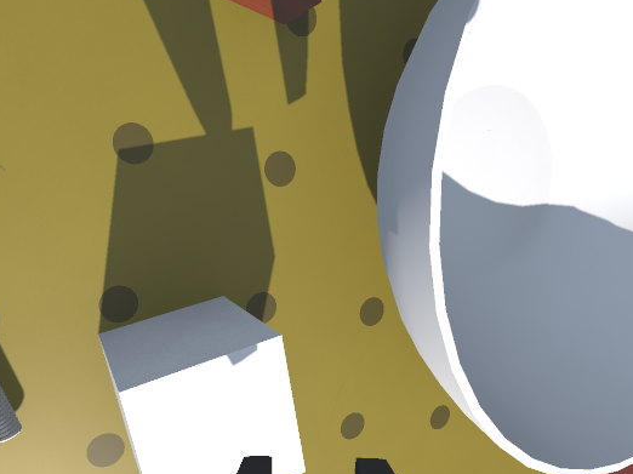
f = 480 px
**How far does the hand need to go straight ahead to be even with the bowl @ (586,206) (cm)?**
14.1

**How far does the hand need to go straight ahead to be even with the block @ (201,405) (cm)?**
1.4

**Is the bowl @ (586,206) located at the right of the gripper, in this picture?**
Yes.

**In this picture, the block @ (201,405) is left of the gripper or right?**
left

